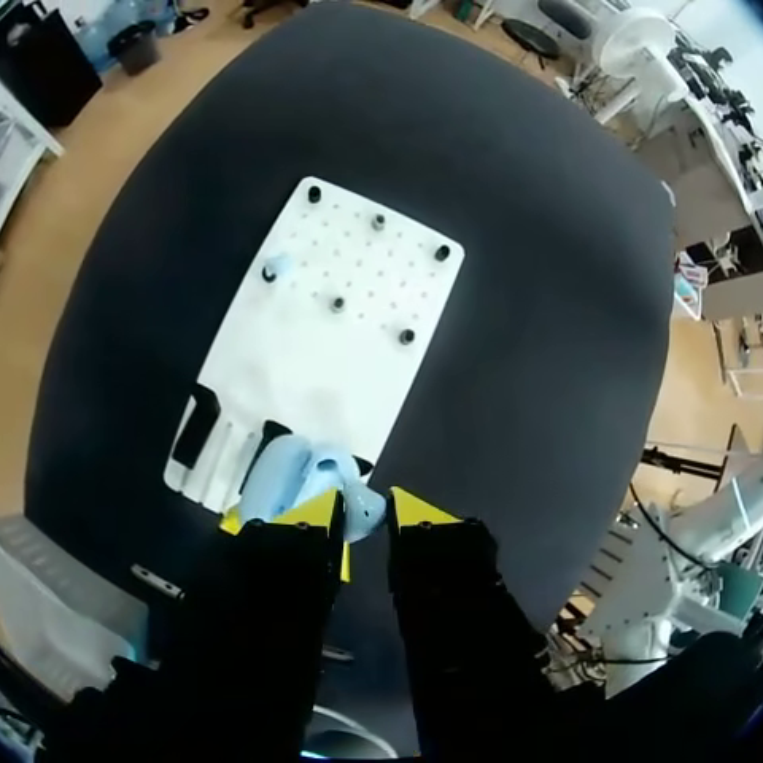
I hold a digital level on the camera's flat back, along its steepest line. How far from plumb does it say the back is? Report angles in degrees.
81°.

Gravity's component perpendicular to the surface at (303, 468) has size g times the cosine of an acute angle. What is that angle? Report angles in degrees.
30°.

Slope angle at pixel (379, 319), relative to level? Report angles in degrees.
0°.

